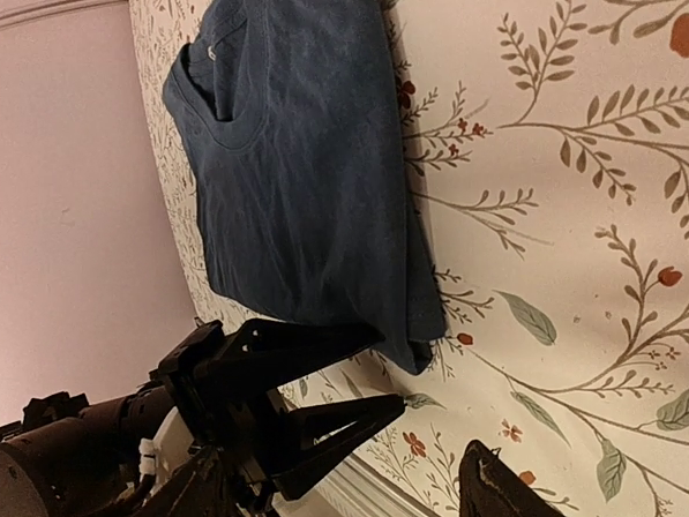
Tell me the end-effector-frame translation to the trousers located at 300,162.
Left 1.7cm, then up 5.4cm, then forward 12.0cm.
